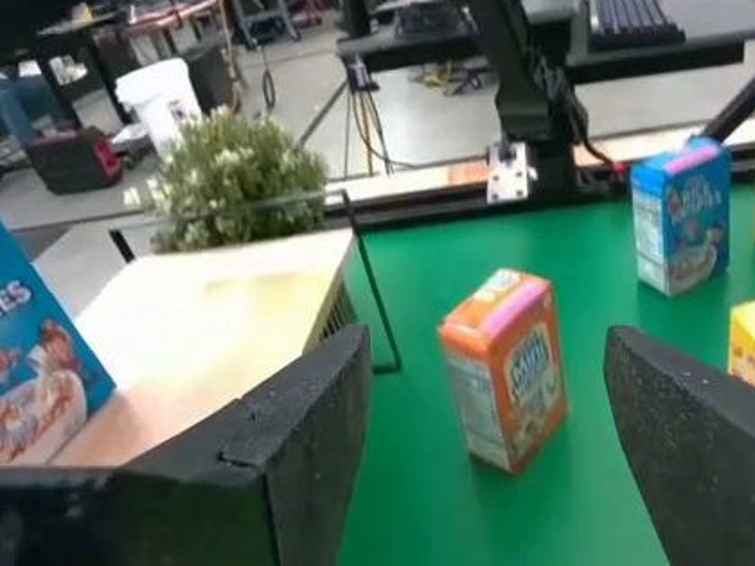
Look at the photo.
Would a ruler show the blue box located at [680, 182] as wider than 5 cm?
yes
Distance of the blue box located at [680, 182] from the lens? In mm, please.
about 474 mm
